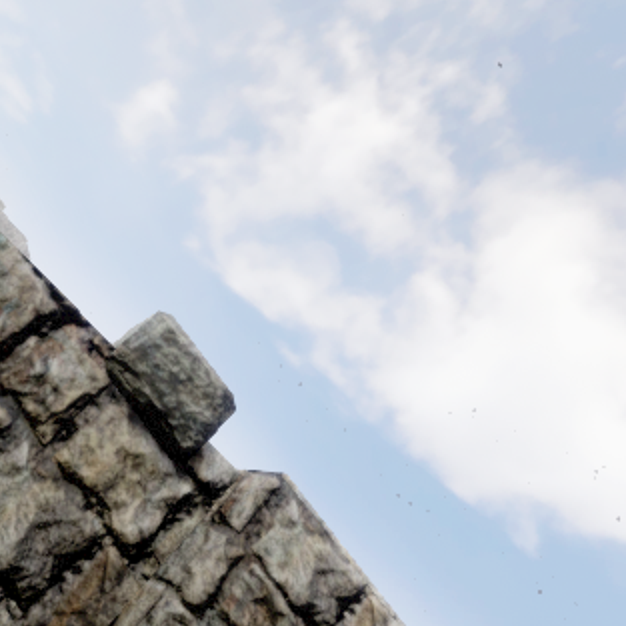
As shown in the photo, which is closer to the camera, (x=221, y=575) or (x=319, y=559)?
(x=221, y=575)

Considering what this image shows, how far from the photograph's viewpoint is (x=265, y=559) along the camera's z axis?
9.99ft

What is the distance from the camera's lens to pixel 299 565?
3.12 metres

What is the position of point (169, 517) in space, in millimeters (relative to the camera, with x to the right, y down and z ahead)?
(-736, 978, 3248)

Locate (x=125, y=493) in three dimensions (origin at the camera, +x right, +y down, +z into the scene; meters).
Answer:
(-0.94, 0.85, 3.16)

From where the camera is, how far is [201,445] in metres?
3.36

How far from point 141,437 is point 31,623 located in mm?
900

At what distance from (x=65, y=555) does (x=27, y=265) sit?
1379 mm

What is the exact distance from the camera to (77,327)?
10.4ft

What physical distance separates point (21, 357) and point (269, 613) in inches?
63.7

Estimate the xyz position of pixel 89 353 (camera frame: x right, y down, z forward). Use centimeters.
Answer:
(-115, 19, 318)

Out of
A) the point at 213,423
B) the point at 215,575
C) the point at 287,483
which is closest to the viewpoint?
the point at 215,575

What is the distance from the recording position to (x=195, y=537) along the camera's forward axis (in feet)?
10.5

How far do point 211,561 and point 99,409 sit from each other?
2.88ft

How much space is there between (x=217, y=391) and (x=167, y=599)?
3.24 feet

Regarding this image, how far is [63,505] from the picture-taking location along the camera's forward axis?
3012 mm

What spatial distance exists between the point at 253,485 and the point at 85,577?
0.87 meters

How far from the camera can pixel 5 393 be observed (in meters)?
2.96

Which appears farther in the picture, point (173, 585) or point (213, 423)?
point (213, 423)

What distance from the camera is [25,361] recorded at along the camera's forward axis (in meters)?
3.02

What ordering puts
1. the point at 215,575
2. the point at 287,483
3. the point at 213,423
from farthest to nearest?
the point at 213,423 → the point at 287,483 → the point at 215,575

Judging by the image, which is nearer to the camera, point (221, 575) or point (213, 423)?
point (221, 575)

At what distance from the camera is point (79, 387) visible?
3129 mm
